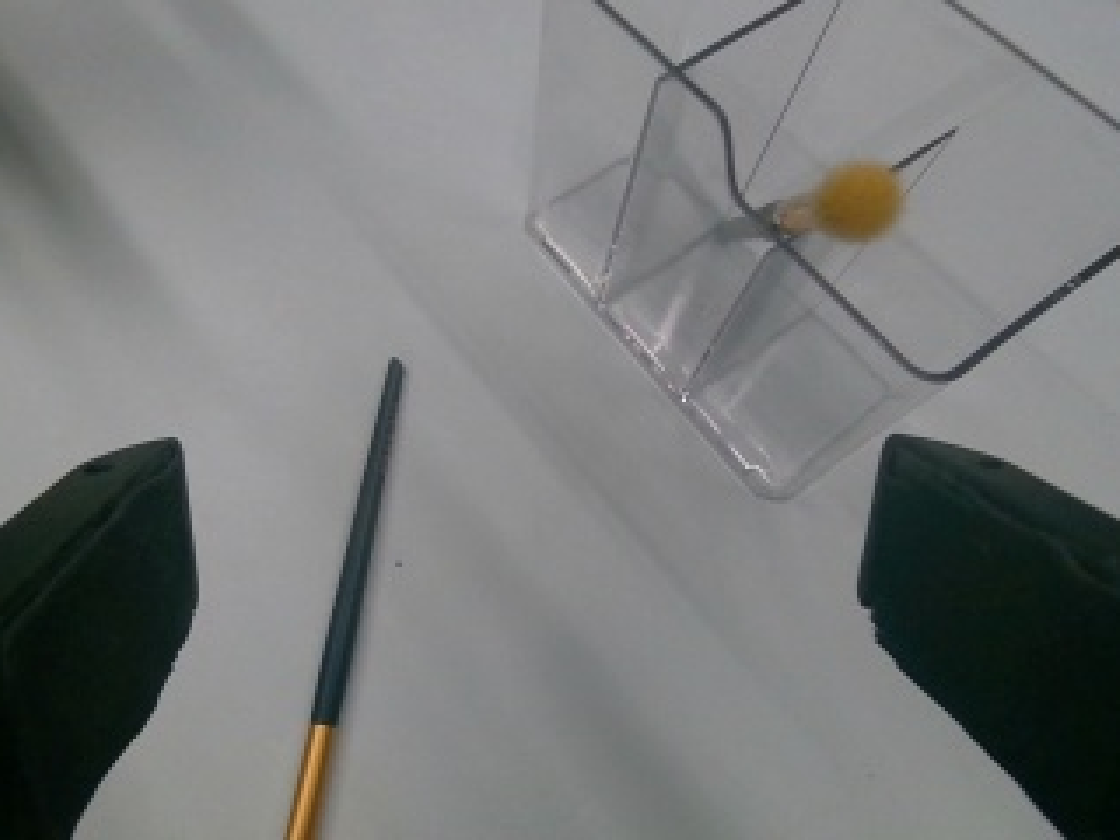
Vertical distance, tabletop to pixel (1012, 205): 0.077 m
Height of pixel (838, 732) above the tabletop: 0.000 m
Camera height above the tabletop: 0.221 m
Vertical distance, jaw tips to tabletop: 0.114 m
